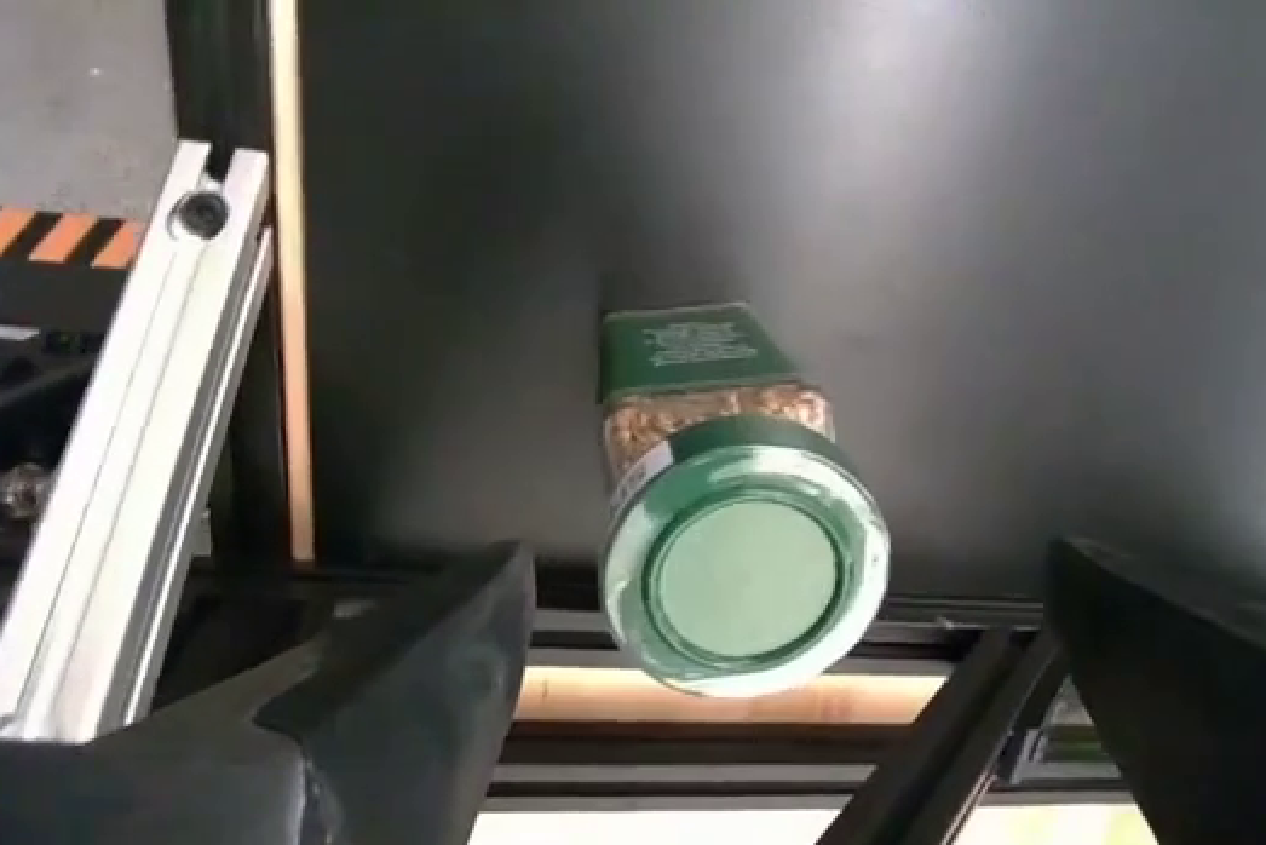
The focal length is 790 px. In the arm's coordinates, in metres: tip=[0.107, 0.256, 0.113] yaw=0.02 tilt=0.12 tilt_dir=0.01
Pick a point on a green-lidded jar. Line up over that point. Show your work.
Green-lidded jar: at (744, 570)
Where the gripper would land: (788, 543)
Offset right in the image ~ -0.006 m
Offset up in the image ~ -0.004 m
Image right, in the arm's axes = (cos(yaw), sin(yaw)) = (cos(0.02), sin(0.02)) = (1.000, 0.020)
Image up, in the arm's axes = (-sin(yaw), cos(yaw)) = (-0.020, 1.000)
Move = offset right * image right + offset up * image up = -0.006 * (1.000, 0.020) + (-0.004) * (-0.020, 1.000) = (-0.006, -0.004) m
Goal = tip + move = (0.107, 0.256) + (-0.006, -0.004) = (0.101, 0.252) m
Length of the move = sqrt((-0.006)**2 + (-0.004)**2) = 0.007 m
Lined up to begin with (within 0.02 m)? 0.007 < 0.02, so yes
